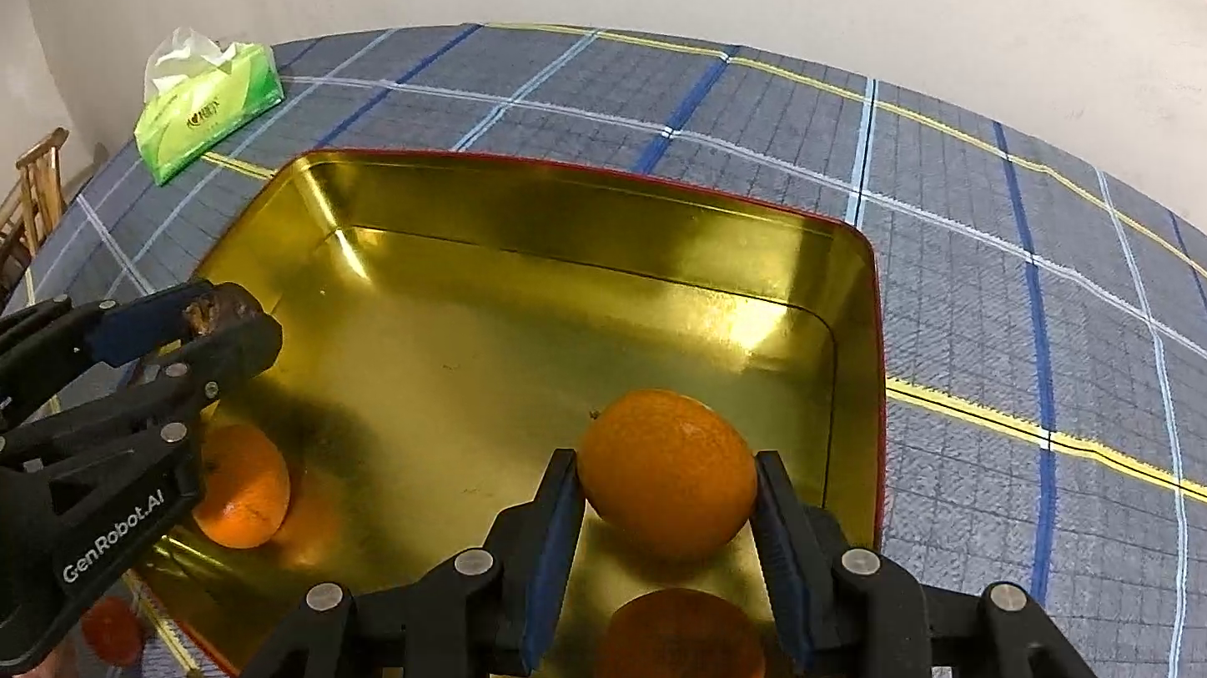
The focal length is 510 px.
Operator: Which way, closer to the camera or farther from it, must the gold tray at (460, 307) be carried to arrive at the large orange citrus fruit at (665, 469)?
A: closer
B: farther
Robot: A
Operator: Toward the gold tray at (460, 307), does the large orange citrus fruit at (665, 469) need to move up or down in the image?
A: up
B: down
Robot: A
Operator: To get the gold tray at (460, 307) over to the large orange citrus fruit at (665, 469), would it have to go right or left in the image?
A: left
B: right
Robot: B
